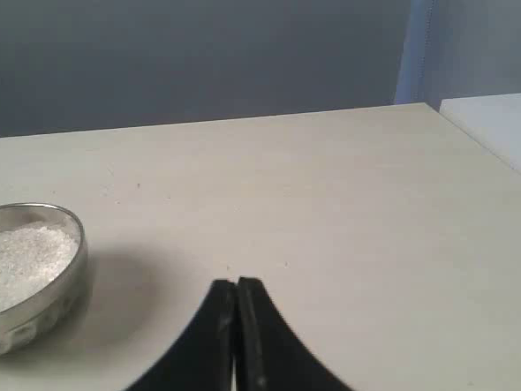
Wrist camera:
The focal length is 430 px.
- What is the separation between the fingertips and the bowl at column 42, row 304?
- About 22.2 cm.
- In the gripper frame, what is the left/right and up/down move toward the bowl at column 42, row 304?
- 13.0 cm to the left; 10.0 cm down.
